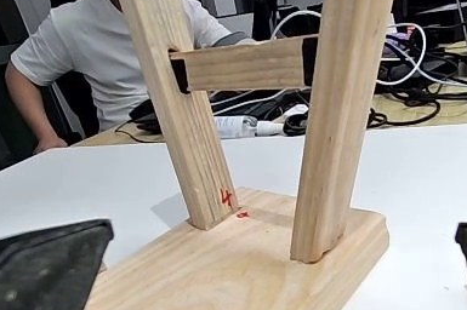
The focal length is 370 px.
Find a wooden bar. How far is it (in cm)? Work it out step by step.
Position in the image: (277, 64)
Edge pixels: (243, 45), (249, 90)
Apparent span = sqrt((249 - 243)^2 + (90 - 45)^2) = 45 px
True span: about 2.5 cm
Depth = focal length * true span / apparent span = 370 * 2.5 / 45 = 20.6 cm
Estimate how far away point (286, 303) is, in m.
0.188
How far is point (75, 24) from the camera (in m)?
1.117
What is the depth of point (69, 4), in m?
1.124
